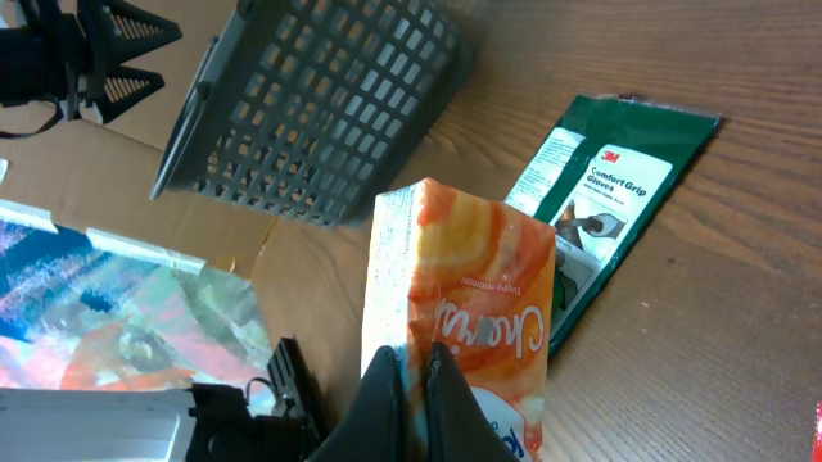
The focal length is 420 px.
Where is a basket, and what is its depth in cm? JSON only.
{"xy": [329, 78], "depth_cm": 48.7}
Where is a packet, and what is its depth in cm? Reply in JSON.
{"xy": [604, 172], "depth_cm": 33.6}
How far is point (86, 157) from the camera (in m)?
0.78
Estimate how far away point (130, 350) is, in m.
0.96
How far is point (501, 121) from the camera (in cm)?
48.0
